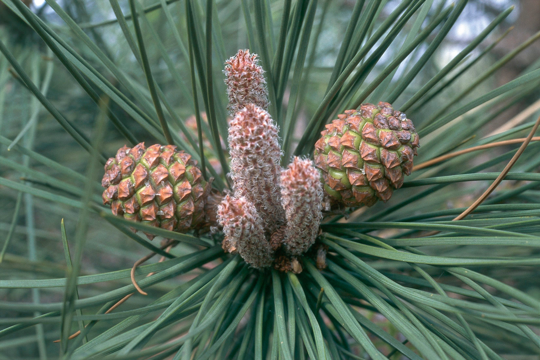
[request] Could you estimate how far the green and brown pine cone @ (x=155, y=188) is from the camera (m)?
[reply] 0.143
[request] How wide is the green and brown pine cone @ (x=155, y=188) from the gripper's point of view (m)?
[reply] 0.030
